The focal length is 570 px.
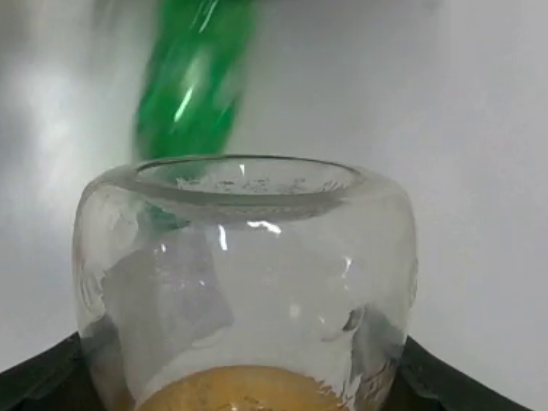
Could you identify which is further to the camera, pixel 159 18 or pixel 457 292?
pixel 457 292

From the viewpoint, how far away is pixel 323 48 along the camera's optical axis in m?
0.448

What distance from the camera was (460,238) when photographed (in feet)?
1.504

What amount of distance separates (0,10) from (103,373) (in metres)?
0.326

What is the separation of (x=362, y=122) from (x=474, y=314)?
17.6cm

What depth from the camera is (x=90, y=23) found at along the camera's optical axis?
38.4cm

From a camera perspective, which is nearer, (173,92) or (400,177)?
(173,92)

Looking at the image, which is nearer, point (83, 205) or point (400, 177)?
point (83, 205)

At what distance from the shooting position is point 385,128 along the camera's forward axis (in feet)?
1.489

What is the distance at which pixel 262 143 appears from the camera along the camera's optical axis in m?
0.410

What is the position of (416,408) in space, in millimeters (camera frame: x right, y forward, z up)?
(21, 83, -30)

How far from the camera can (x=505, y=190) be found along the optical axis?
1.596 feet

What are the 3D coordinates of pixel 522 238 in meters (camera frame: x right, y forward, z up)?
(0.211, 0.483, -0.029)

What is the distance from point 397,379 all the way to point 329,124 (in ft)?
1.157

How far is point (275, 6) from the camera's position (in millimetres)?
439

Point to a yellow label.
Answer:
(242, 381)

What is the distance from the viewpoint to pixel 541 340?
18.44 inches

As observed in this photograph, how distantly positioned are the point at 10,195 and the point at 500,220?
374 millimetres
